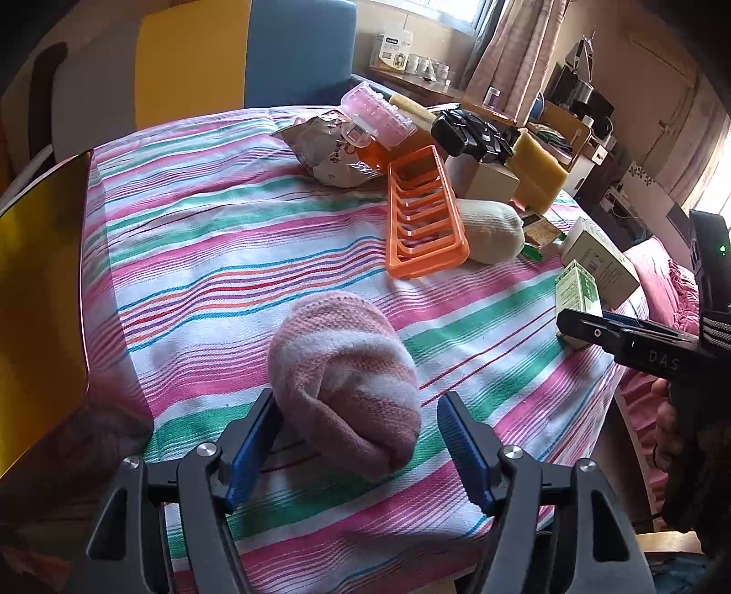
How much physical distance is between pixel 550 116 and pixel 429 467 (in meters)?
2.285

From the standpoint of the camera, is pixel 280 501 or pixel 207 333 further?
pixel 207 333

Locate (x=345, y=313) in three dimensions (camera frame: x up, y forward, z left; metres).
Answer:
(0.002, 0.098, 0.005)

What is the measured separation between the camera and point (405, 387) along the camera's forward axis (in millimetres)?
94

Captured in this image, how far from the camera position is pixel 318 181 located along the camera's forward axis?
222 millimetres

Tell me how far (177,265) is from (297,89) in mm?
892

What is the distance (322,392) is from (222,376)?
56 millimetres

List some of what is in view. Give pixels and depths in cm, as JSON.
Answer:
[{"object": "pink sock ball", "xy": [345, 389], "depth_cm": 8.8}, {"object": "counter", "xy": [205, 238], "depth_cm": 16.1}]

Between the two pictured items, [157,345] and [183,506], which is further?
[157,345]

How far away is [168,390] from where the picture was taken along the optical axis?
103mm

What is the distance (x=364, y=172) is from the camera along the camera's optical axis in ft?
0.711

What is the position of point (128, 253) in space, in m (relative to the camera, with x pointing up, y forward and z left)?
(0.045, 0.141, 0.159)

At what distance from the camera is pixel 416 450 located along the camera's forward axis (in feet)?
0.373

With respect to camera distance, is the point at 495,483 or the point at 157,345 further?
the point at 157,345

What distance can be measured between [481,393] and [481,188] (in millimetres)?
202

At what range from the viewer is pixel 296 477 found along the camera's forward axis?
3.83 inches

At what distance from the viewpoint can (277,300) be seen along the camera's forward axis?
0.143 meters

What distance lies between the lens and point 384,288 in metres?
0.161
